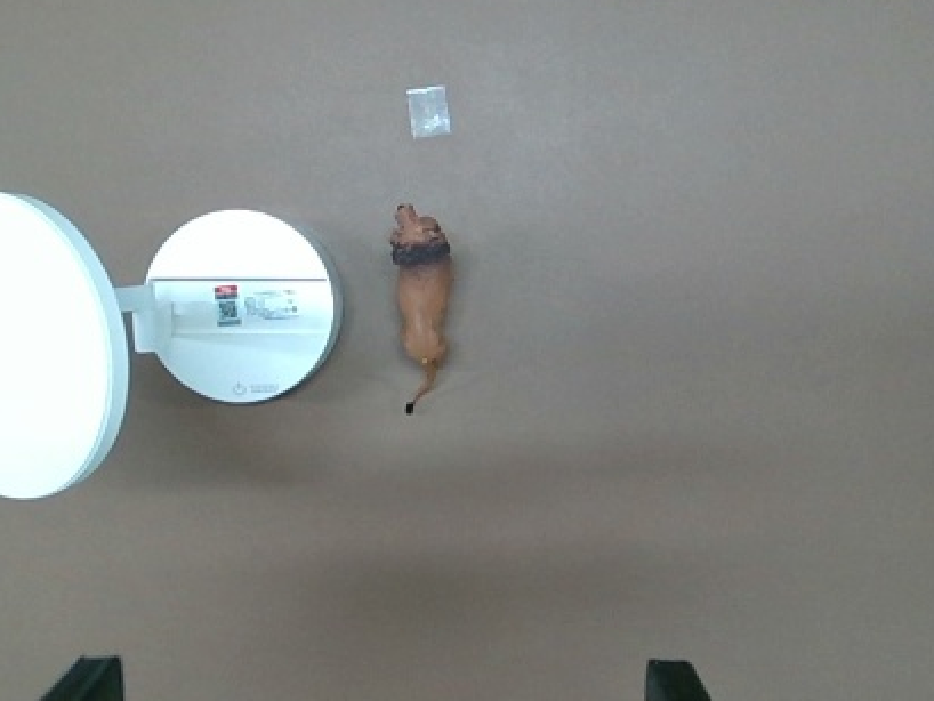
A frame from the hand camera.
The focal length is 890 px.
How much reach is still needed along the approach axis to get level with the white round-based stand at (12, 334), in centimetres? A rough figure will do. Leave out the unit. 17
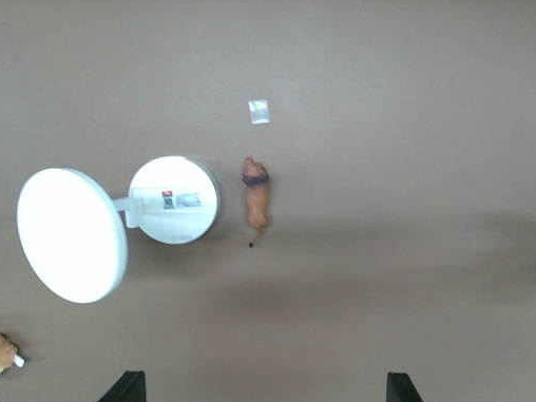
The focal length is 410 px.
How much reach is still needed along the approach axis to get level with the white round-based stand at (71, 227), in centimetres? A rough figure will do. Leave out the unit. 18
